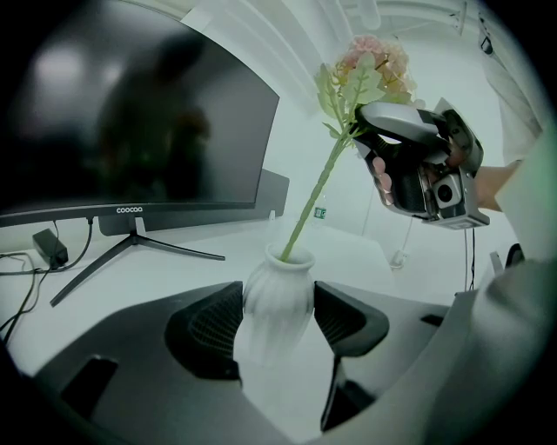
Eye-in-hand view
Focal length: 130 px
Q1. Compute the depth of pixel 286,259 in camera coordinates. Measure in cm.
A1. approximately 9.1 cm

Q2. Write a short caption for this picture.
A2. Two grippers handle a vase and a flower beside a monitor.

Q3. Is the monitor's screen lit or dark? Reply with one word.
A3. Dark

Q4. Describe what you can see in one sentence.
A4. A white vase sits between dark gripper jaws while a second hand-held gripper on the right holds a pink flower with its stem in the vase's mouth, beside a dark monitor on a white surface.

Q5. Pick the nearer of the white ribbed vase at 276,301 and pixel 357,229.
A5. the white ribbed vase at 276,301

